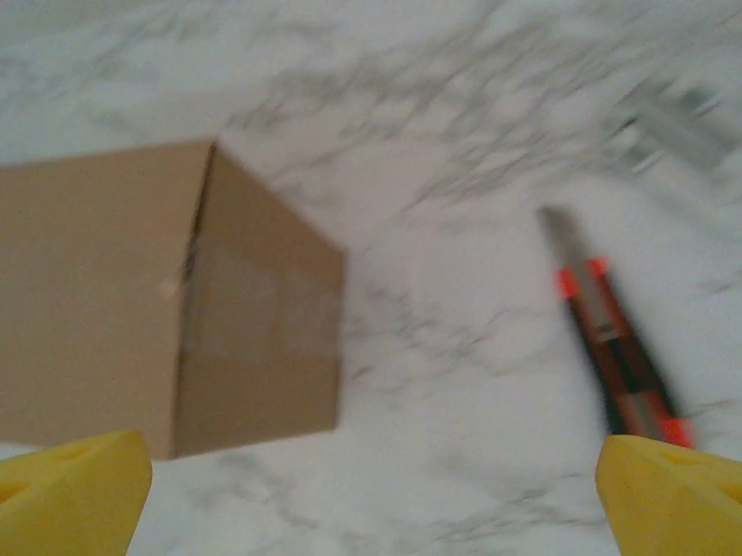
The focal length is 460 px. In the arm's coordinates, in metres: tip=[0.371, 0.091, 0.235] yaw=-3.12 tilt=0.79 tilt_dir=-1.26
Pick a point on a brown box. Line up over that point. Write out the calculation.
Brown box: at (171, 298)
Going straight down, the gripper lands at: (467, 441)
Gap right in the image ≈ -0.095 m
Gap up in the image ≈ 0.054 m
Image right, in the arm's axes = (cos(yaw), sin(yaw)) = (cos(-3.12), sin(-3.12)) = (-1.000, -0.022)
Image up, in the arm's axes = (-sin(yaw), cos(yaw)) = (0.022, -1.000)
Move = gap right × image right + gap up × image up = -0.095 × (-1.000, -0.022) + 0.054 × (0.022, -1.000) = (0.096, -0.052) m
Target = tip + move = (0.371, 0.091) + (0.096, -0.052) = (0.467, 0.039) m
Distance to move = √(0.096² + (-0.052)²) = 0.109 m
Already lined up (within 0.02 m)? 0.109 ≥ 0.02, so no
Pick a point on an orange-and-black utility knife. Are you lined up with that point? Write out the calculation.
Orange-and-black utility knife: at (638, 396)
Going straight down, the gripper lands at: (467, 441)
Gap right in the image ≈ 0.099 m
Gap up in the image ≈ 0.025 m
Image right, in the arm's axes = (cos(yaw), sin(yaw)) = (cos(-3.12), sin(-3.12)) = (-1.000, -0.022)
Image up, in the arm's axes = (-sin(yaw), cos(yaw)) = (0.022, -1.000)
Move = gap right × image right + gap up × image up = 0.099 × (-1.000, -0.022) + 0.025 × (0.022, -1.000) = (-0.098, -0.027) m
Target = tip + move = (0.371, 0.091) + (-0.098, -0.027) = (0.273, 0.064) m
Distance to move = √((-0.098)² + (-0.027)²) = 0.102 m
Lined up (within 0.02 m)? 0.102 ≥ 0.02, so no
